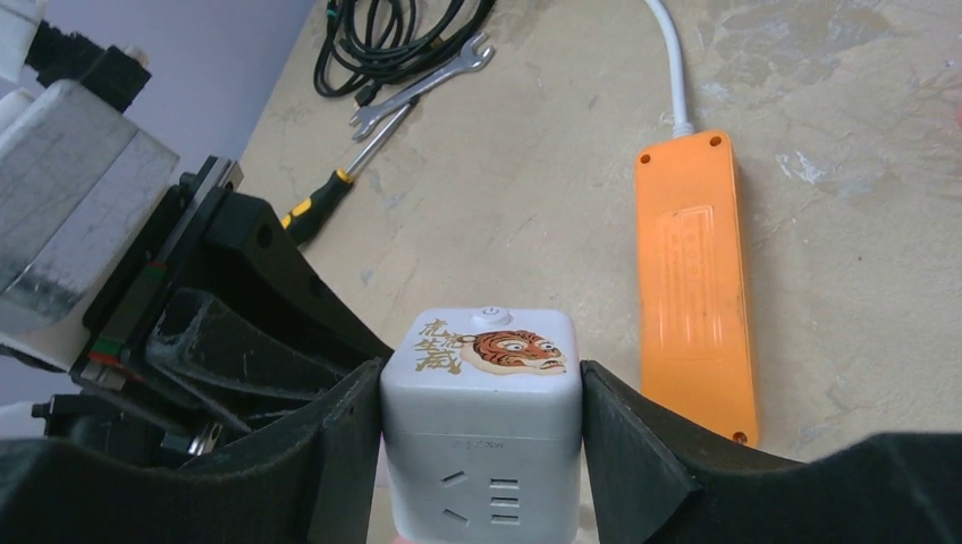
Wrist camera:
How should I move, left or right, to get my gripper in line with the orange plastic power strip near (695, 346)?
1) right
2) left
1
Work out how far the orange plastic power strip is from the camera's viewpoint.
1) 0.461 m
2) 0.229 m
2
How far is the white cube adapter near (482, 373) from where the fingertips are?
0.017 m
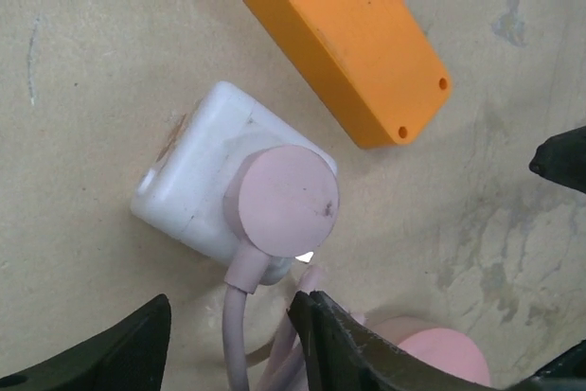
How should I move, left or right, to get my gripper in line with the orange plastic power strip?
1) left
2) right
2
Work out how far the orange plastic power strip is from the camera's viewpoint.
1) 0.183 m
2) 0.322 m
1
